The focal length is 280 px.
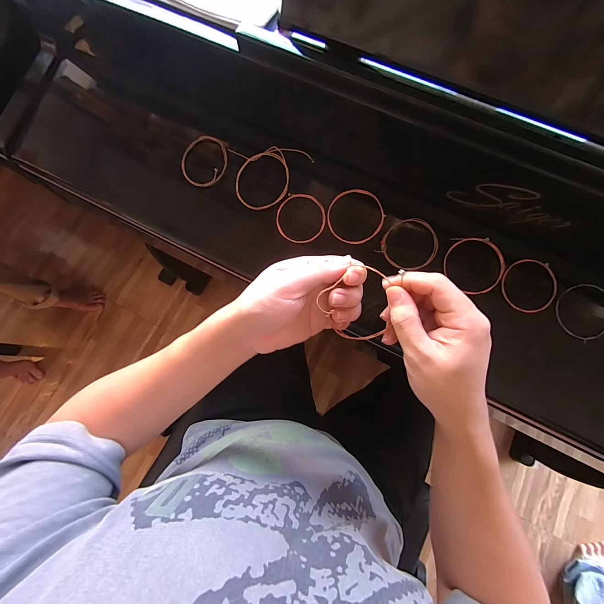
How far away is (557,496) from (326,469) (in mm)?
1082

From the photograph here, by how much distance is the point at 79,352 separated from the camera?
1159 mm

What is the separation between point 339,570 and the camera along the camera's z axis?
0.682 ft

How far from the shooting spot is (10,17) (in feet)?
1.486

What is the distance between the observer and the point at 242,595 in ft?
0.536

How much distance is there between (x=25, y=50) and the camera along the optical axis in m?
0.470

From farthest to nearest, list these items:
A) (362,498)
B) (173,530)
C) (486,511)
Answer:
(362,498) → (486,511) → (173,530)

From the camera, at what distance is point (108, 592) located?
149 millimetres

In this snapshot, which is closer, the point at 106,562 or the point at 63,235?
the point at 106,562

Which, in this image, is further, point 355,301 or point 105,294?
point 105,294

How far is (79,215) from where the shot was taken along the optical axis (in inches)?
51.09

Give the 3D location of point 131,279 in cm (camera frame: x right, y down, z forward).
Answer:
(-71.1, -9.4, 117.8)

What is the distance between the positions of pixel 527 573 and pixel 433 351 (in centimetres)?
22.5

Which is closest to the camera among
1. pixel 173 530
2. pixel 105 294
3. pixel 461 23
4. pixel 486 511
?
pixel 173 530

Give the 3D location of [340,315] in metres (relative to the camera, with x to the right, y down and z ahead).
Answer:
(0.032, 0.011, 0.238)

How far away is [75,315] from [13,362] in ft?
0.808

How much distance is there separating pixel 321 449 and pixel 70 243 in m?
1.412

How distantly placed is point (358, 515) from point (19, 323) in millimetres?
1499

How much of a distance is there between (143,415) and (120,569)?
0.426ft

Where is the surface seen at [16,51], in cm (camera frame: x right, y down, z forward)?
(-47.5, -41.7, 47.1)

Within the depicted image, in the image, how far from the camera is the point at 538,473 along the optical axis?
93.4 centimetres

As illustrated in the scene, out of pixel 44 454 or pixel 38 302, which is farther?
pixel 38 302

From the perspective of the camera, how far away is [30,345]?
1136 mm
